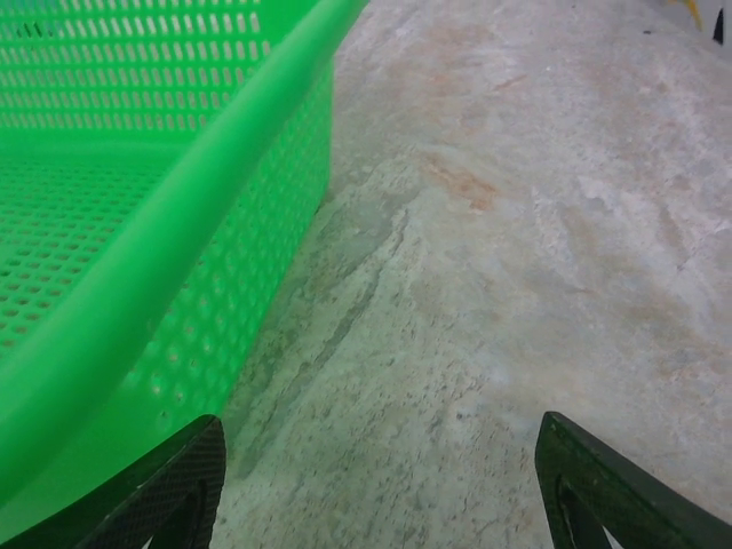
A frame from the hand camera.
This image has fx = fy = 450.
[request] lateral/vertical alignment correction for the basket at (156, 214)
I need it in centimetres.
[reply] Left 3.6 cm, up 5.0 cm
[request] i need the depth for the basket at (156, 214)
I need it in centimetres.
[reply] ~7.1 cm
